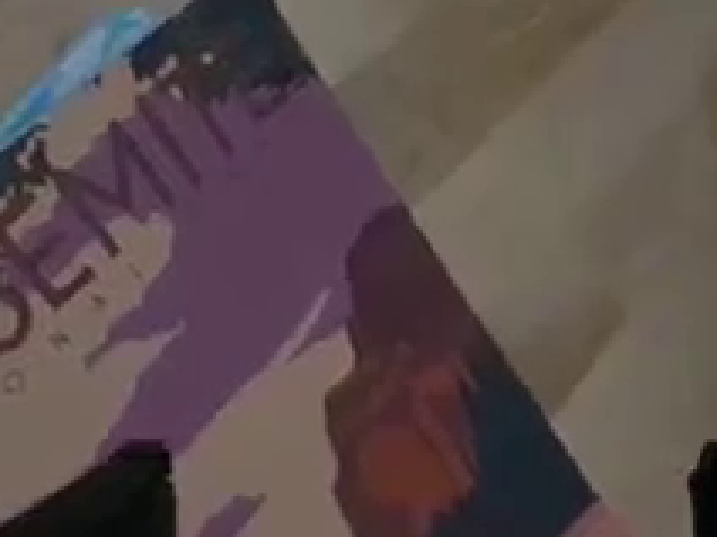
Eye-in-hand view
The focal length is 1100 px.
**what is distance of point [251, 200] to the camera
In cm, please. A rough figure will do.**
25 cm

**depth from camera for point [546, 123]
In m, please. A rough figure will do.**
0.36 m

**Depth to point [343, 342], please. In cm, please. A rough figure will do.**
26 cm

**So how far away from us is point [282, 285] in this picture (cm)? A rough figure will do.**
25 cm

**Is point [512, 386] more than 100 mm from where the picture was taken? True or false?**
True

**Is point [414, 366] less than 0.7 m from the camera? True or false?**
True

